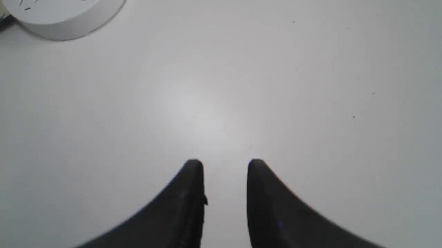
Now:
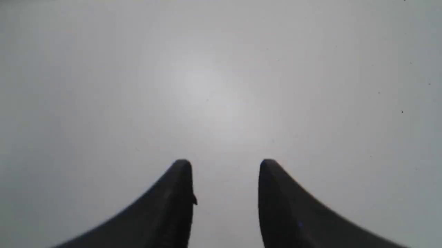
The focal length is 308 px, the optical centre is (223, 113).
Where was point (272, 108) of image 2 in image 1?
[248, 119]
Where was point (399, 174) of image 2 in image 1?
[356, 168]
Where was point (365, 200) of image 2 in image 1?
[329, 191]
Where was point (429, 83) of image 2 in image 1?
[375, 92]
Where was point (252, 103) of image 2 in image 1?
[231, 116]
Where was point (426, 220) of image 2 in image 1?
[381, 206]
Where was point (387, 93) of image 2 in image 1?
[342, 102]
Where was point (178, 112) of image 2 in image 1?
[169, 128]
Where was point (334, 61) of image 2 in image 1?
[297, 78]
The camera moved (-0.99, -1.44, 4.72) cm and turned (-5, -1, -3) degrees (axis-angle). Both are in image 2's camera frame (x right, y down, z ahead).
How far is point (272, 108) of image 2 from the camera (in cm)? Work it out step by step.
In image 1: (248, 119)
Lens distortion: small
With the camera's turn undone = (248, 119) rotated by (5, 1, 3) degrees = (254, 94)
Disparity in x = 254 - 272 = -18 px
Pixels from centre = 254 - 223 = 31 px
Depth = (focal length * move right - pixels from centre * move ahead) / disparity = (308 * (-0.99) - 31 * 4.72) / (-18) = (-304.92 - 146.32) / (-18) = -451.24 / (-18) = 25.1 cm
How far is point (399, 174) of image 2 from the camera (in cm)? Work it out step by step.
In image 1: (356, 168)
Lens distortion: small
With the camera's turn undone = (356, 168) rotated by (5, 1, 3) degrees = (358, 148)
Disparity in x = 358 - 399 = -41 px
Pixels from centre = 358 - 223 = 135 px
Depth = (focal length * move right - pixels from centre * move ahead) / disparity = (308 * (-0.99) - 135 * 4.72) / (-41) = (-304.92 - 637.2) / (-41) = -942.12 / (-41) = 23.0 cm
